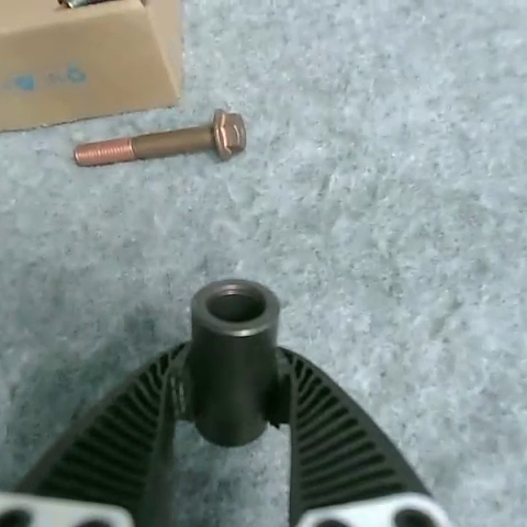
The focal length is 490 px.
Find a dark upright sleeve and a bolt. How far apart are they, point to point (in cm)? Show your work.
Dark upright sleeve: at (234, 357), depth: about 10.7 cm
Bolt: at (161, 143), depth: about 21.0 cm
Difference in the image plane: about 8.0 cm
Depth difference = 21.0 - 10.7 = 10.3 cm
Straight-line distance = sqrt(difference in the image plane^2 + depth difference^2) = sqrt(8.0^2 + 10.3^2) = 13.0 cm
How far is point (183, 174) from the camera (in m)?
0.210
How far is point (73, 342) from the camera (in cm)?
18.2
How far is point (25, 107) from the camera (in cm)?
22.2
